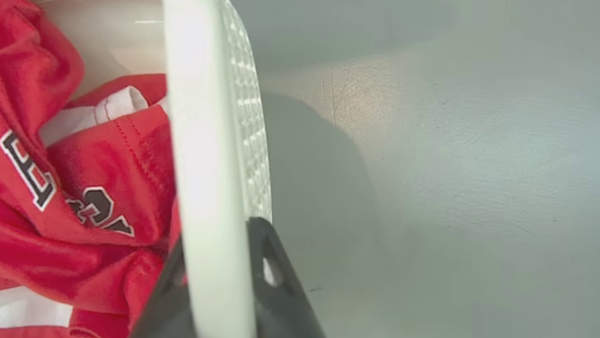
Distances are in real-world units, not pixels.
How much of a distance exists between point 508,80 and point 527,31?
0.116 ft

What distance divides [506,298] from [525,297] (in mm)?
13

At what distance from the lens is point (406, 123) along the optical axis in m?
0.365

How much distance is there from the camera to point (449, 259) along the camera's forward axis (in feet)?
1.156

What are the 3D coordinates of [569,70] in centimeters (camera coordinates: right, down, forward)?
(18.7, -6.8, 34.2)

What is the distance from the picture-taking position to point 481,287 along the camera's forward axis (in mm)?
346

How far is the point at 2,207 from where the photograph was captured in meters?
0.136

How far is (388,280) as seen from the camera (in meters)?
0.358

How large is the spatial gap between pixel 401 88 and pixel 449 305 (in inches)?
6.78

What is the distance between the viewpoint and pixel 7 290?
5.52 inches

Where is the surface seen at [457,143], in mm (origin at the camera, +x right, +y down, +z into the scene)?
(118, -18, 357)

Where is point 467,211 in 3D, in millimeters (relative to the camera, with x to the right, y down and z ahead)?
(126, 33, 353)

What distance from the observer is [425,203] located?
1.176 ft

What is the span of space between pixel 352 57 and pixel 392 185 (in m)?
0.108

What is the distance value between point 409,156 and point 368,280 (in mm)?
102

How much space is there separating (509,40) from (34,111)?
325 millimetres

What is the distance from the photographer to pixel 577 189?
1.108 feet

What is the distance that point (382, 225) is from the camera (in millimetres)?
361
